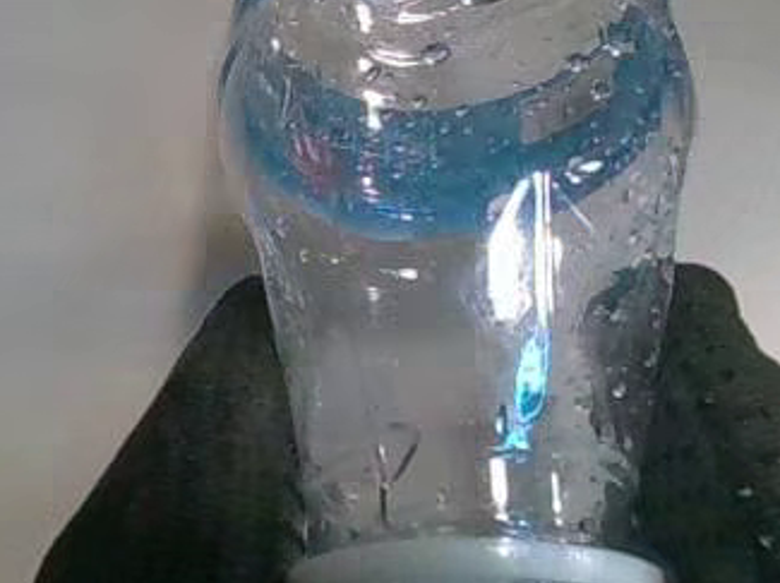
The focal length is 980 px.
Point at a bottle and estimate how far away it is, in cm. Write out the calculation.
Position in the image: (459, 77)
Endpoints: (260, 250), (670, 250)
Size in pixels = 670 - 260 = 410 px
Real size ~ 3.5 cm
Distance = focal length * real size / size in pixels = 980 * 3.5 / 410 = 8.4 cm
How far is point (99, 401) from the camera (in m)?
0.145
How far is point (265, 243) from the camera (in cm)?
8.5
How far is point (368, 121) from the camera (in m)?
0.084
